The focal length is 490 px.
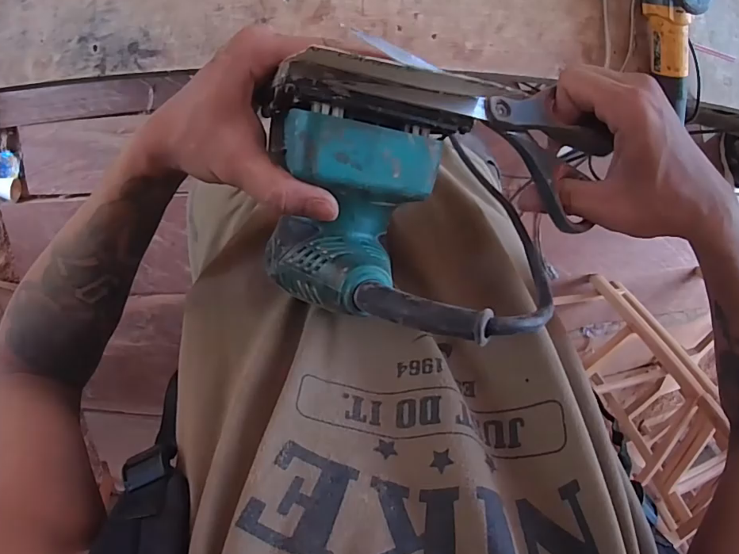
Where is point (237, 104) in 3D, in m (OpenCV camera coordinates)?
(-0.069, -0.091, 0.239)

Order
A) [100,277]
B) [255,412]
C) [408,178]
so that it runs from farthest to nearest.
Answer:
[100,277]
[408,178]
[255,412]

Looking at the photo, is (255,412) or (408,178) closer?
(255,412)

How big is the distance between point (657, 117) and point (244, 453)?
28.1cm

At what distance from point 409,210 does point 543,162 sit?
10.7 centimetres

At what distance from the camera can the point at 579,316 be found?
70.39 inches

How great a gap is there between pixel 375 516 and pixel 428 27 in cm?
51.6

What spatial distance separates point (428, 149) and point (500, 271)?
9.2cm

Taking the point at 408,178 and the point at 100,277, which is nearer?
the point at 408,178

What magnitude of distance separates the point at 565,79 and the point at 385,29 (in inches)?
12.51

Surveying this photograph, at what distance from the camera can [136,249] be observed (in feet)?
1.031

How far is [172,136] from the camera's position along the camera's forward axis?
0.250m

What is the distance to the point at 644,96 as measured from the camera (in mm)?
236

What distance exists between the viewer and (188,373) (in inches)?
10.51

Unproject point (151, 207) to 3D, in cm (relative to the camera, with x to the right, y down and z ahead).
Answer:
(-14.4, -4.4, 29.7)

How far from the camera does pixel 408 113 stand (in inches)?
9.54

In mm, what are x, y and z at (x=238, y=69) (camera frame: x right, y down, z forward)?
(-68, -109, 233)

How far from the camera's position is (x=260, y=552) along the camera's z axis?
17.4 cm

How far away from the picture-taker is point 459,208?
33.1 centimetres

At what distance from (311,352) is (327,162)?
0.343ft

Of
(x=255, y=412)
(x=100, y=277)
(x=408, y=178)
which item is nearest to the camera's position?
(x=255, y=412)

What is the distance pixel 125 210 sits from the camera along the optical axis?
281 mm
